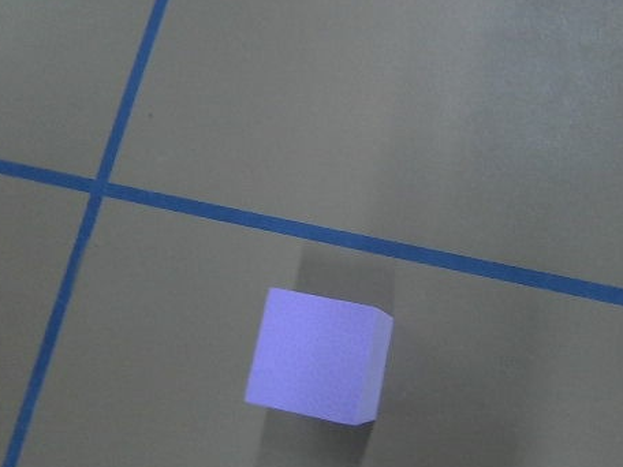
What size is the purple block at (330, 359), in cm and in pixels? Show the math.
Real size: about 7.3 cm
Edges: (256, 345), (382, 370)
Size in the image = sqrt((382 - 256)^2 + (370 - 345)^2) = 128 px
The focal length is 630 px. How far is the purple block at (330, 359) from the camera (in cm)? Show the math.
Depth = focal length * real size / size in the image = 630 * 7.3 / 128 = 35.9 cm
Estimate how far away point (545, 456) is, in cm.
36.1
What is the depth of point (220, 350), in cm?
40.0
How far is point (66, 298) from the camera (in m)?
0.423
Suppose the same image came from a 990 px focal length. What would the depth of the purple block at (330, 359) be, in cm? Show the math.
Depth = focal length * real size / size in the image = 990 * 7.3 / 128 = 56.5 cm
